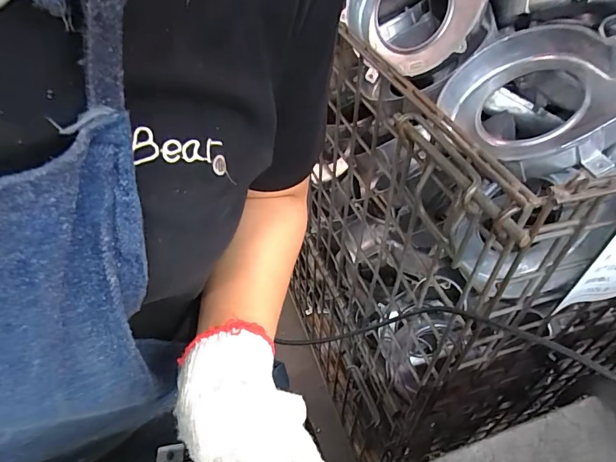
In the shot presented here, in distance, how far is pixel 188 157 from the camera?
208mm

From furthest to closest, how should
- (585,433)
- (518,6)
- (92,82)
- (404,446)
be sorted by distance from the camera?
(404,446), (518,6), (585,433), (92,82)

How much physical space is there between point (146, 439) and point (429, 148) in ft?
1.131

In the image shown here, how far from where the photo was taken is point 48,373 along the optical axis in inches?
7.51

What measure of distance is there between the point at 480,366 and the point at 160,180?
43.3 centimetres

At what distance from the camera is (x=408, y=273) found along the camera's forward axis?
52.3 cm

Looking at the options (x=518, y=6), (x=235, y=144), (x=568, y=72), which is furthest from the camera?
(x=518, y=6)

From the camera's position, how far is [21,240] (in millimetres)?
161

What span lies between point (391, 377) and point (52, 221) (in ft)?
1.744

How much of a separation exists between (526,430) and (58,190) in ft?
0.943

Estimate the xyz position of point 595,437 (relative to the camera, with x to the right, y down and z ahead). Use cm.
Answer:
(19.1, 13.7, 25.3)

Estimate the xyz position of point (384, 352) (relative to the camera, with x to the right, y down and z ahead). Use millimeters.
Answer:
(116, 182, 610)

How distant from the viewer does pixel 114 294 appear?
0.639 feet

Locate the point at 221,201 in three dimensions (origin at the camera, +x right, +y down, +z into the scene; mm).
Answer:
(-43, -13, 226)

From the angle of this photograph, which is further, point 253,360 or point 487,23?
point 487,23

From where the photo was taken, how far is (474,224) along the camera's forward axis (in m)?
0.343

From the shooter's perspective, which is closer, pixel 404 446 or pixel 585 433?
pixel 585 433

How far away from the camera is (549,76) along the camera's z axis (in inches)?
15.62

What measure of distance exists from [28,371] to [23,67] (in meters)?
0.119

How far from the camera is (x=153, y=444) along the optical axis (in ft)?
1.190

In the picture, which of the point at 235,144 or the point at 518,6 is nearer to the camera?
the point at 235,144

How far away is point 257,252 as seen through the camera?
0.311 meters
